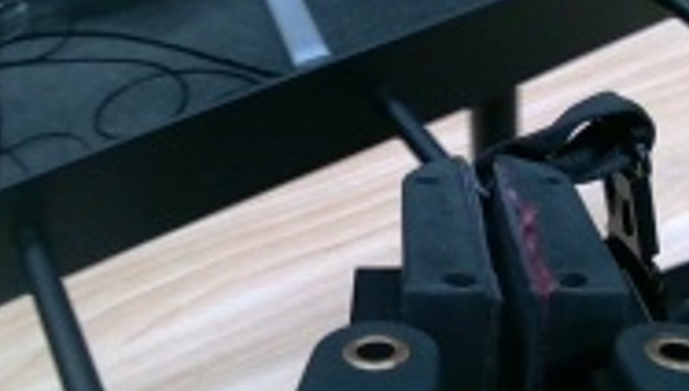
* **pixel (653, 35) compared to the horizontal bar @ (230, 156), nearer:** horizontal bar @ (230, 156)
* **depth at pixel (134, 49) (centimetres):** 160.3
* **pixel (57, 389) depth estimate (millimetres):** 342
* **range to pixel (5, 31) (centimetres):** 170.8
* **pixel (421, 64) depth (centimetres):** 14.8
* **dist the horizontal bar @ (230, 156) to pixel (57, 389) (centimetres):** 23.9
